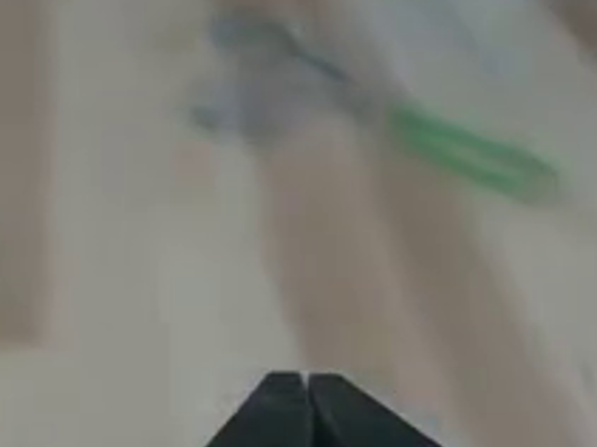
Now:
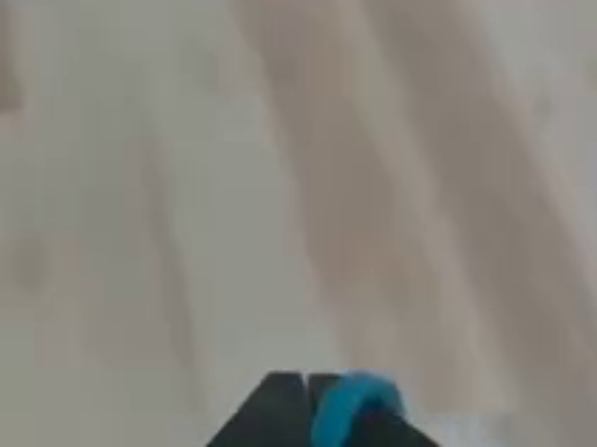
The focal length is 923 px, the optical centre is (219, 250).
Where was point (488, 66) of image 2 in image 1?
[523, 325]
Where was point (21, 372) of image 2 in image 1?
out of view
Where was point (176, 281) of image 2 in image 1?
out of view
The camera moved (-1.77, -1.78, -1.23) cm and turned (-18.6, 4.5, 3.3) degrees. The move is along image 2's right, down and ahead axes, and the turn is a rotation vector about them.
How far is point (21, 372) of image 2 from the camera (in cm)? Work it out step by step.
Match in image 1: out of view, so can't triangulate
Depth by eye ≈ 28.2 cm
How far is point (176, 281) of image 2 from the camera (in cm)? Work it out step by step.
Match in image 1: out of view, so can't triangulate
Depth by eye ≈ 29.5 cm
